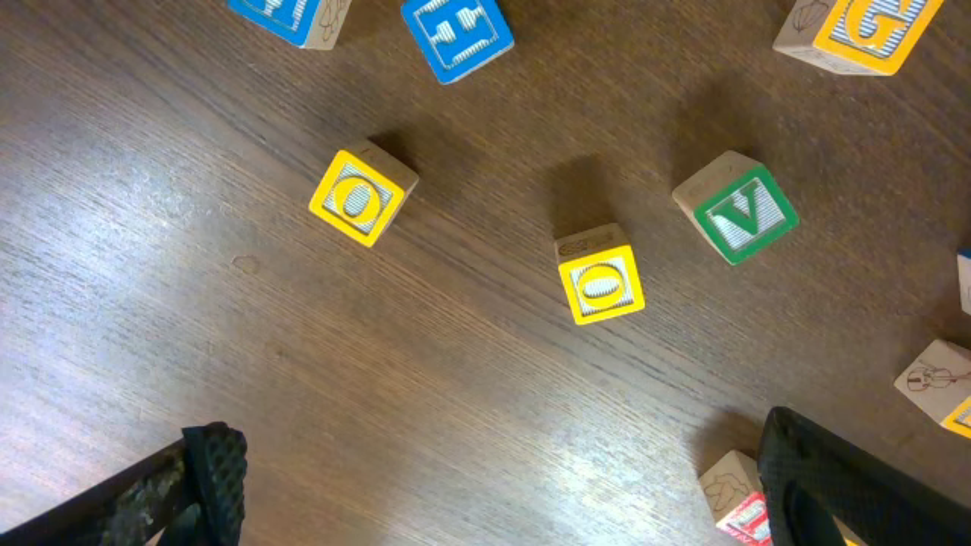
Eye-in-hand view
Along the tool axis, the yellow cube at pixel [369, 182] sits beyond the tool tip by 11.9 cm.
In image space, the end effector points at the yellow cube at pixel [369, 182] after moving up.
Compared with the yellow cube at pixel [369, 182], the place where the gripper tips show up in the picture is lower.
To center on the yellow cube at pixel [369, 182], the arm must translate left.
